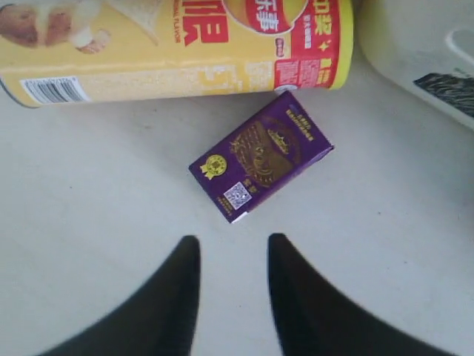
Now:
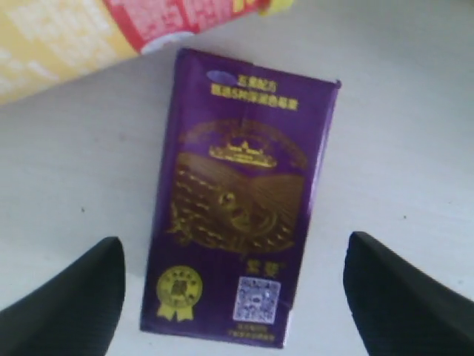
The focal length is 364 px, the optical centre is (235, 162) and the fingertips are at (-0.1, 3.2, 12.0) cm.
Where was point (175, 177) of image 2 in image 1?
[249, 126]
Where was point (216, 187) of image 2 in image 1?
[259, 143]
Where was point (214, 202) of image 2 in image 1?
[254, 147]
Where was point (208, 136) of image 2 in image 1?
[272, 123]
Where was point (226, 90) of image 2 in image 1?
[291, 115]
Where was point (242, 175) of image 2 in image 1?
[272, 147]
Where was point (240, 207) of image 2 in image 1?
[261, 157]
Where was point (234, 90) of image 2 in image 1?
[294, 117]
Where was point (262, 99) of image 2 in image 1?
[301, 128]
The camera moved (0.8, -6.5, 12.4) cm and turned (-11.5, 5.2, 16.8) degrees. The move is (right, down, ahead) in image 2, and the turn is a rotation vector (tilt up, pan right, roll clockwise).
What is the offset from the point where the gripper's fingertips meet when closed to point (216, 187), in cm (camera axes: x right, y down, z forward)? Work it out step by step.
Same point in image 1: (259, 143)
Lens distortion: small
Corrected for the turn = (259, 143) rotated by (11.5, -5.2, -16.8) degrees = (209, 68)
Shift in y = 68 - 187 = -119 px
Pixels from centre = 68 - 162 = -94 px
Depth = (focal length × move down - pixels from centre × move ahead) / shift = (364 × (-6.5) - (-94) × 12.4) / (-119) = (-2366 - (-1165.6)) / (-119) = -1200.4 / (-119) = 10.1 cm
Right of the camera = (x - centre x) × depth / focal length = (216 - 235) × 10.1 / 364 = -0.5 cm
Down from the camera = (y - centre y) × depth / focal length = (187 - 162) × 10.1 / 364 = 0.7 cm
Offset = (right, down, depth) - fingertips = (-0.5, 0.7, 10.1) - (-0.1, 3.2, 12.0) = (-0.4, -2.5, -1.9) cm
Would the fingertips close on that exact spot? no
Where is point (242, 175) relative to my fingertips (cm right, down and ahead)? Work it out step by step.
Same point in image 1: (272, 147)
Lens distortion: small
Corrected for the turn = (272, 147) rotated by (11.5, -5.2, -16.8) degrees = (223, 68)
Shift in y = 68 - 175 = -107 px
Pixels from centre = 68 - 162 = -94 px
Depth = (focal length × move down - pixels from centre × move ahead) / shift = (364 × (-6.5) - (-94) × 12.4) / (-107) = (-2366 - (-1165.6)) / (-107) = -1200.4 / (-107) = 11.2 cm
Right of the camera = (x - centre x) × depth / focal length = (242 - 235) × 11.2 / 364 = 0.2 cm
Down from the camera = (y - centre y) × depth / focal length = (175 - 162) × 11.2 / 364 = 0.4 cm
Offset = (right, down, depth) - fingertips = (0.2, 0.4, 11.2) - (-0.1, 3.2, 12.0) = (0.3, -2.8, -0.8) cm
Would the fingertips close on that exact spot? no
